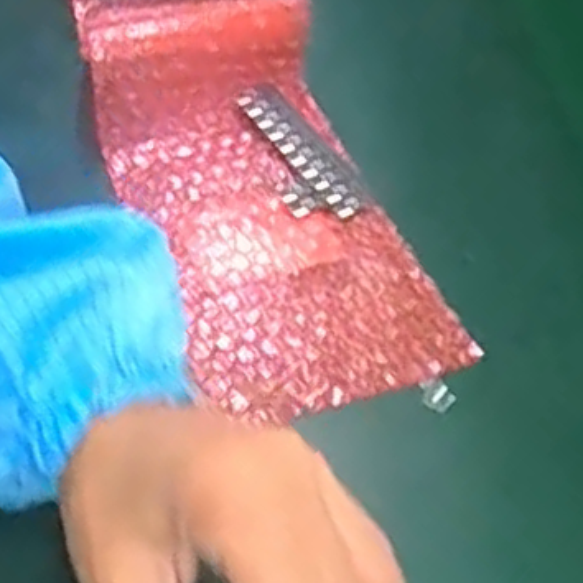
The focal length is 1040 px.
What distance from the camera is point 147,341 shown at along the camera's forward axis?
34.3 centimetres

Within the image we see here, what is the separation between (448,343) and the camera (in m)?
0.44

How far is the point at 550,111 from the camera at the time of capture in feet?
1.91

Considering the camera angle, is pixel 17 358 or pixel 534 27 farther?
pixel 534 27

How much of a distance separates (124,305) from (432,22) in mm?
403

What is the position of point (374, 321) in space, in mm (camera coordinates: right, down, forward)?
(36, 13, 450)

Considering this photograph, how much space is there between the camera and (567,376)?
45.6cm

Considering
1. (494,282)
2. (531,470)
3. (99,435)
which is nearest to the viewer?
(99,435)

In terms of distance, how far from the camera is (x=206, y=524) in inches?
11.09

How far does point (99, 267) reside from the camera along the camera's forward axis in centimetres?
33.3

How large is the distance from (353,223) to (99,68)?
5.79 inches

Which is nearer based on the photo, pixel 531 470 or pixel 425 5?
pixel 531 470

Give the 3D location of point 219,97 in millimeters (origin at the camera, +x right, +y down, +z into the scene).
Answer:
(-37, -100, 530)

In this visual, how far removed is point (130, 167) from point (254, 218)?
0.230ft

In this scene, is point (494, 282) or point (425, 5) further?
point (425, 5)

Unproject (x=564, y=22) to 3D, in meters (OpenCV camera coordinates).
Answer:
(0.180, -0.178, 0.680)

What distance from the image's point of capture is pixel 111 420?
32.0cm

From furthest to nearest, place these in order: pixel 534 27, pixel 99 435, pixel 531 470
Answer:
1. pixel 534 27
2. pixel 531 470
3. pixel 99 435

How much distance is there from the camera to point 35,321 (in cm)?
32.6

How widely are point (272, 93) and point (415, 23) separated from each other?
0.582ft

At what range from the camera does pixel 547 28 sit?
67.3 cm

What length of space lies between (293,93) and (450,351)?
175mm

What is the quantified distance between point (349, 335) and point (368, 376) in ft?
0.07
